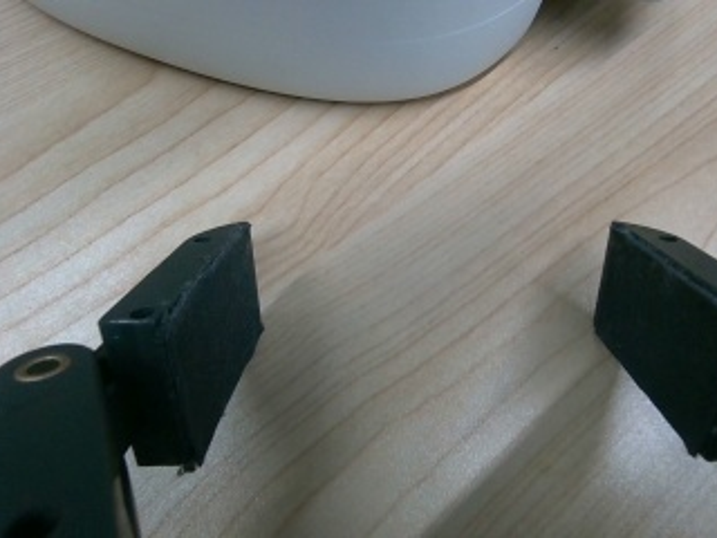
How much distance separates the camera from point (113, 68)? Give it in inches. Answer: 5.4 in
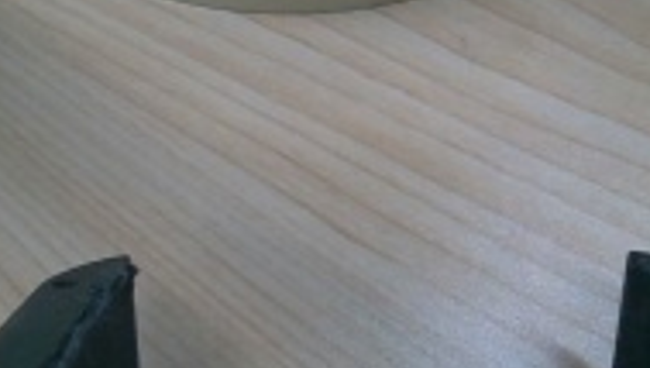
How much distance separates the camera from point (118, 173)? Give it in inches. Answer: 4.9 in
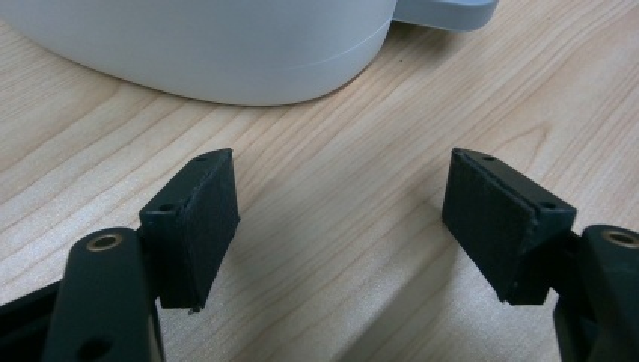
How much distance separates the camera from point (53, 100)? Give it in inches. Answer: 4.8 in
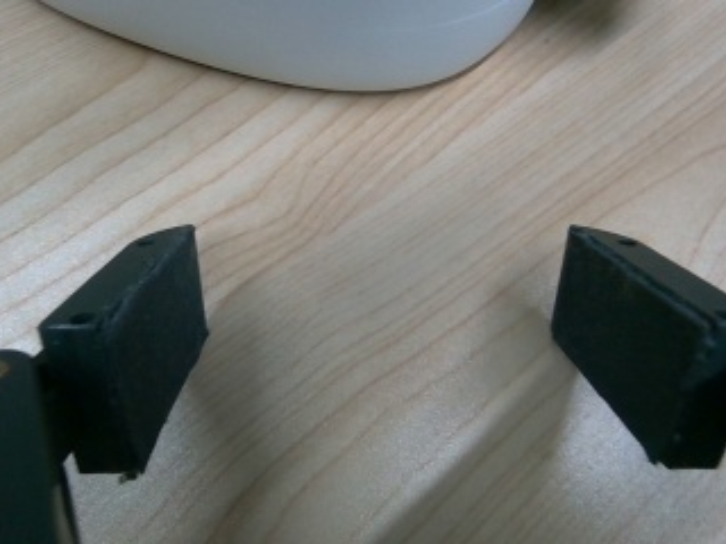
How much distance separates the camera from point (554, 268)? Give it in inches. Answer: 4.3 in
